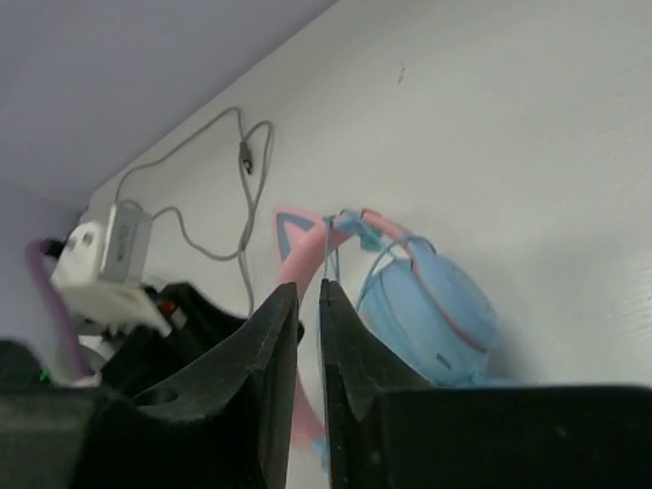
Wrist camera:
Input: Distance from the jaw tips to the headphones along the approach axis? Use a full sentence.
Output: The fingertips would draw even with the headphones after a forward move of 0.081 m.
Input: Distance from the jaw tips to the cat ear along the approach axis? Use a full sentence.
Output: The fingertips would draw even with the cat ear after a forward move of 0.175 m.
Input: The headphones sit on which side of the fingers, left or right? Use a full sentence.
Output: With respect to the fingers, the headphones are located on the right.
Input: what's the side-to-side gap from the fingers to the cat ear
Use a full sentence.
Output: Seen from the wrist camera, the cat ear is offset from the fingertips by 0.017 m to the left.
